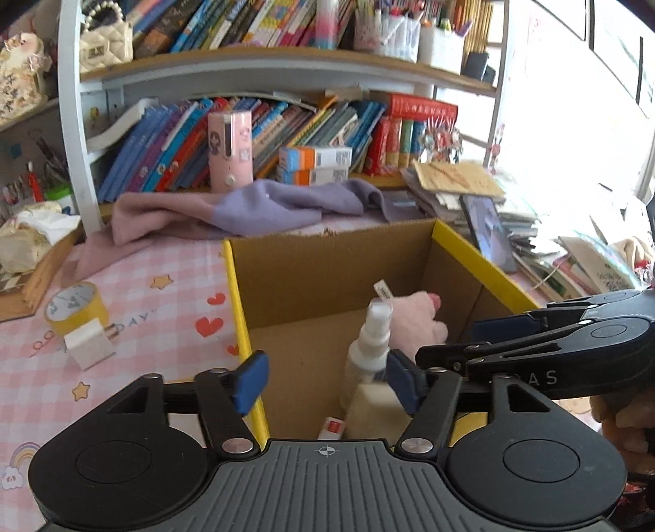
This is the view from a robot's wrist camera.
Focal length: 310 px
Q: Need depth of point [418, 467] from the camera. Reply in plain English.
A: Point [418, 467] appears at a camera distance of 5.2cm.
Q: Tell me which of point [522, 392] and point [545, 134] is more distant from the lens. Reply in plain English.
A: Seen from the camera, of point [522, 392] and point [545, 134] the further one is point [545, 134].
Q: For point [190, 521] and point [427, 118], which is farther from the camera? Reply in plain English.
A: Between point [190, 521] and point [427, 118], the more distant from the lens is point [427, 118].
Q: Quick one: depth of point [169, 94]? Reply in plain English.
A: Point [169, 94] sits 57.4cm from the camera.
